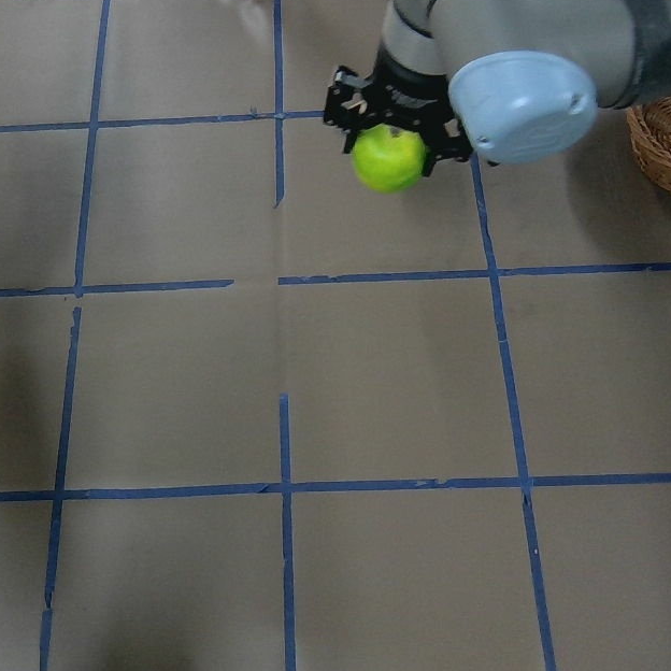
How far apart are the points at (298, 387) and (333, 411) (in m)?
0.05
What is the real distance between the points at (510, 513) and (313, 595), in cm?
21.6
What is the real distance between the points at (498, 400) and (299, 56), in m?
0.53
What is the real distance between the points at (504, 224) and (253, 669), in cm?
56.4
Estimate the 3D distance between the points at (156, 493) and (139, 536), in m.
0.05
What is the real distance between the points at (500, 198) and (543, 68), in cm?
50.4
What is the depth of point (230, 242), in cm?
90.9
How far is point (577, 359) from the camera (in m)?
0.83
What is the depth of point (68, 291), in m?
0.90
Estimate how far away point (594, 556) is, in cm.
74.3
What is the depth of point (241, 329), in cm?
86.3
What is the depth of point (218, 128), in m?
0.98
